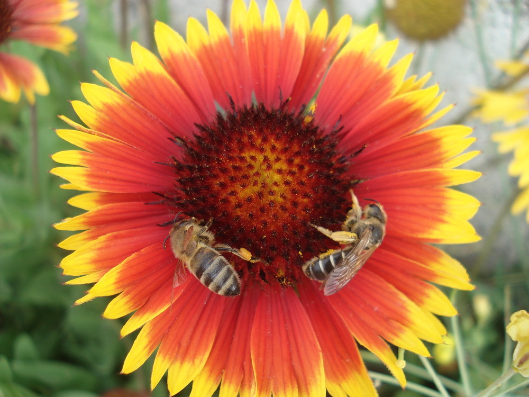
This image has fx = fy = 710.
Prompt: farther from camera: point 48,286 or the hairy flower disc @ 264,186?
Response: point 48,286

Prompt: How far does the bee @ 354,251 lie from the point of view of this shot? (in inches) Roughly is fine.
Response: 3 inches

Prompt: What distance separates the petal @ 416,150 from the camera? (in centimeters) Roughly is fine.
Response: 10 centimeters

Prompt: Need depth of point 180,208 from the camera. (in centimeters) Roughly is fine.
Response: 10 centimeters

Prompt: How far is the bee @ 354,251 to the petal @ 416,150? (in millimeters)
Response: 19 millimeters

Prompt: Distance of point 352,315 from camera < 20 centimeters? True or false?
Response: true

